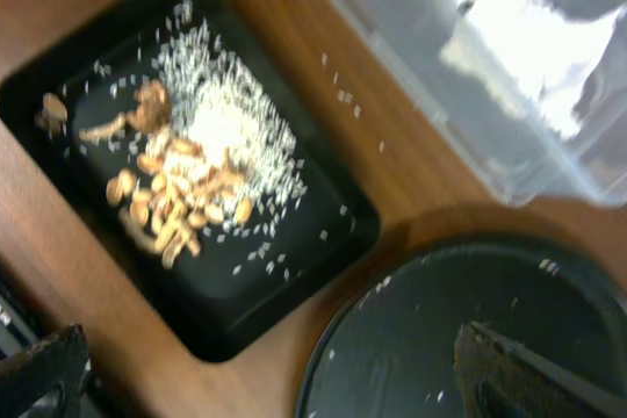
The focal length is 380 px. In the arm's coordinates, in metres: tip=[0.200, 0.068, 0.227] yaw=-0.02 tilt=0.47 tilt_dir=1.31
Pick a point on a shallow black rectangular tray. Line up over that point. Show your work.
Shallow black rectangular tray: at (221, 307)
Going straight down, the gripper lands at: (241, 248)
Gap right in the picture ≈ -0.018 m
Gap up in the picture ≈ -0.051 m
Picture right, in the arm's axes = (cos(yaw), sin(yaw)) = (cos(-0.02), sin(-0.02)) = (1.000, -0.020)
Picture up, in the arm's axes = (-sin(yaw), cos(yaw)) = (0.020, 1.000)
Move = gap right × picture right + gap up × picture up = -0.018 × (1.000, -0.020) + (-0.051) × (0.020, 1.000) = (-0.019, -0.051) m
New position = tip + move = (0.200, 0.068) + (-0.019, -0.051) = (0.181, 0.017) m
Length of the move = √((-0.019)² + (-0.051)²) = 0.054 m
Already lined up (within 0.02 m)? 0.054 ≥ 0.02, so no
